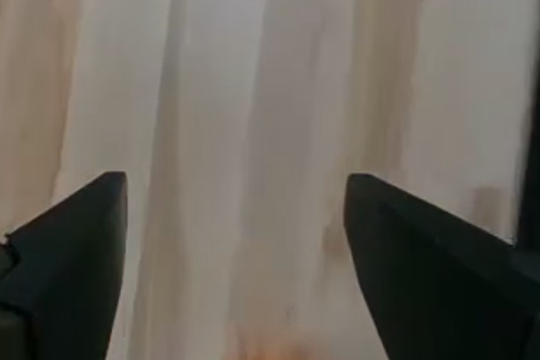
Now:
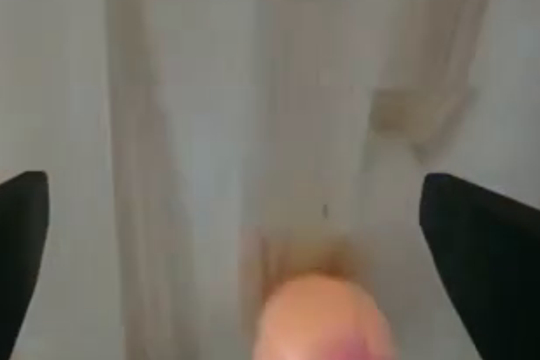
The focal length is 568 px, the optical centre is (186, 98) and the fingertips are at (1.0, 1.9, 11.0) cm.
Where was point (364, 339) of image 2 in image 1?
out of view
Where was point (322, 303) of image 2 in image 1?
out of view
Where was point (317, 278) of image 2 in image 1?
out of view
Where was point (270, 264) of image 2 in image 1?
[246, 358]
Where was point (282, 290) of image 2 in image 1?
out of view
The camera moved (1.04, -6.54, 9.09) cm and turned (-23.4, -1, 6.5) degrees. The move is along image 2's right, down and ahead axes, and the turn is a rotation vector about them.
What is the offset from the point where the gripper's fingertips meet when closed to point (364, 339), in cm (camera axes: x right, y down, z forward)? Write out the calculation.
In image 1: out of view, so can't triangulate
Estimated depth ≈ 21.0 cm
Right of the camera = (x − centre x) × depth ÷ focal length = (364 − 186) × 21.0 ÷ 568 = 6.6 cm
Down from the camera = (y − centre y) × depth ÷ focal length = (339 − 98) × 21.0 ÷ 568 = 8.9 cm
From the fingertips = (right, down, depth) − fingertips = (6.6, 8.9, 21.0) − (1.0, 1.9, 11.0) = (5.6, 7.0, 10.0) cm
If I closed now, would that point be between the fingertips? no
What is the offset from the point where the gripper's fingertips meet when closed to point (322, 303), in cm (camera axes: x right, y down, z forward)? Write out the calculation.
In image 1: out of view, so can't triangulate
Estimated depth ≈ 21.1 cm
Right of the camera = (x − centre x) × depth ÷ focal length = (322 − 186) × 21.1 ÷ 568 = 5.1 cm
Down from the camera = (y − centre y) × depth ÷ focal length = (303 − 98) × 21.1 ÷ 568 = 7.6 cm
From the fingertips = (right, down, depth) − fingertips = (5.1, 7.6, 21.1) − (1.0, 1.9, 11.0) = (4.1, 5.7, 10.1) cm
If I closed now, would that point be between the fingertips? no
